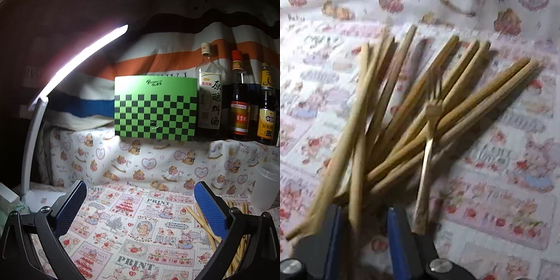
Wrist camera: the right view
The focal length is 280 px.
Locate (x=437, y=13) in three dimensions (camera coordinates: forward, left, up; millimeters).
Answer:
(293, -24, 139)

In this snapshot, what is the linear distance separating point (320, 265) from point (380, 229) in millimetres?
69

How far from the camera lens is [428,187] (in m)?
0.153

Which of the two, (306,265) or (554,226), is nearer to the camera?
(306,265)

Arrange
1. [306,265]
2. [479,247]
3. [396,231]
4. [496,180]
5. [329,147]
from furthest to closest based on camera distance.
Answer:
[329,147]
[496,180]
[479,247]
[396,231]
[306,265]

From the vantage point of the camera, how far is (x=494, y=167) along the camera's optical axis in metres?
0.170

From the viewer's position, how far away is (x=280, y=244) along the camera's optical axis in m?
0.138

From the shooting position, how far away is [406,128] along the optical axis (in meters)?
0.192

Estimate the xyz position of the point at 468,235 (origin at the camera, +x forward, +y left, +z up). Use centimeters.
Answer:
(14.1, -2.7, -5.0)

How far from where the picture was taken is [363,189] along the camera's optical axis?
0.148m

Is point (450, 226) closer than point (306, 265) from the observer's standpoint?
No

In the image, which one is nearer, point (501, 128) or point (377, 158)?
point (377, 158)

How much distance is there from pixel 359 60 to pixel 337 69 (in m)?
0.023

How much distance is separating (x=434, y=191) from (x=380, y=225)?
37 millimetres

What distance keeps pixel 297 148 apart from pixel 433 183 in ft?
0.327

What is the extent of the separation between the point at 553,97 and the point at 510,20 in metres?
0.108

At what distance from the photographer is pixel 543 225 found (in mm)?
142

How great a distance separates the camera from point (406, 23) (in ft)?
1.023

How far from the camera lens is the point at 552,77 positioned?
23.1cm

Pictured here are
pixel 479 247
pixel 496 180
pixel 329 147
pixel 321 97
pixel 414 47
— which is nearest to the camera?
pixel 479 247

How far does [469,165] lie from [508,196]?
0.031m

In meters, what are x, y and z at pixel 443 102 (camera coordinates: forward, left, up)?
(0.203, -0.017, 0.027)

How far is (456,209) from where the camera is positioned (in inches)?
6.02
